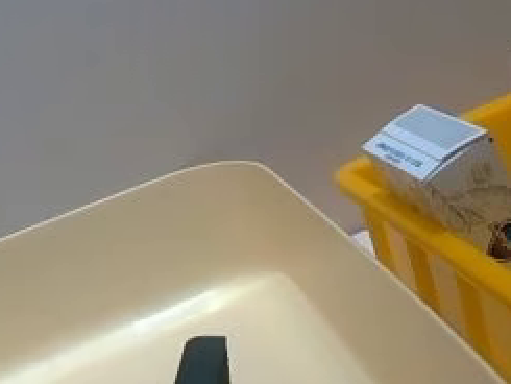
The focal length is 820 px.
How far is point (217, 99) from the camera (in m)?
0.48
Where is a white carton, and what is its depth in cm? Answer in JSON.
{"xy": [441, 161], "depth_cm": 33.0}
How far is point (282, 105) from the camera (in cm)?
49.2
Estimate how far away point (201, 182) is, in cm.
47.3
